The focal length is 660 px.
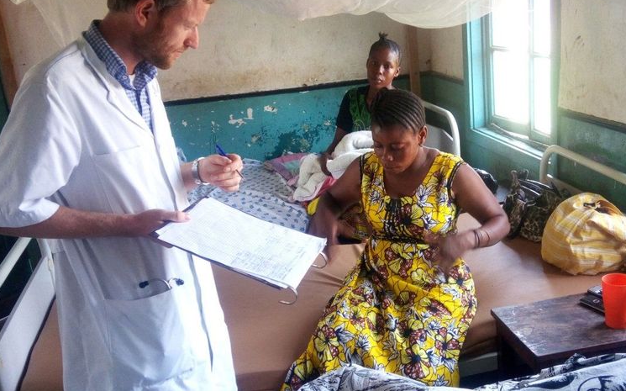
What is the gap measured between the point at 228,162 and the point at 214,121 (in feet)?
10.5

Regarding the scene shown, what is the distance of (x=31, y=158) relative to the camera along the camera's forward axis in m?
1.42

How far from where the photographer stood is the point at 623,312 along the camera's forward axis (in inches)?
75.7

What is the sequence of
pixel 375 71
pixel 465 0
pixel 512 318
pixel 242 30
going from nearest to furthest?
pixel 512 318 → pixel 465 0 → pixel 375 71 → pixel 242 30

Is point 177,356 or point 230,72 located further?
point 230,72

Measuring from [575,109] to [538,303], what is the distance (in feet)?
4.03

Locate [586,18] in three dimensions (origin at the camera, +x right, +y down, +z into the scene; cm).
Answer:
(117, -76, 281)

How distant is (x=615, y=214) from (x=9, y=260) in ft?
7.40

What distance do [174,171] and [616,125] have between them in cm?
188

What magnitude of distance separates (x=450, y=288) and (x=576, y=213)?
72cm

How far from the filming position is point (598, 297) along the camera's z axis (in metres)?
2.10

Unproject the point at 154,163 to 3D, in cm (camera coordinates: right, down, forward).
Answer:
(-39, -8, 165)

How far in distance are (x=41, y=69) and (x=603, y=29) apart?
2.20m

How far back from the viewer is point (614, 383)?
1.26 m

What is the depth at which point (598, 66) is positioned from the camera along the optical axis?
2766mm

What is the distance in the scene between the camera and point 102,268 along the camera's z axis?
1.62 meters

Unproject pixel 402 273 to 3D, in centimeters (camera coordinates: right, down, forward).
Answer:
(31, 27, 227)

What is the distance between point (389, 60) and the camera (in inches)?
143

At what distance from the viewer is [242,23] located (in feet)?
15.8

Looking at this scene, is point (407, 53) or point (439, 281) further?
point (407, 53)

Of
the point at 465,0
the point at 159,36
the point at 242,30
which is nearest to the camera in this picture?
the point at 159,36

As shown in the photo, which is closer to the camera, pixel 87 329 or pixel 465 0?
pixel 87 329

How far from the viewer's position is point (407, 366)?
6.70 feet
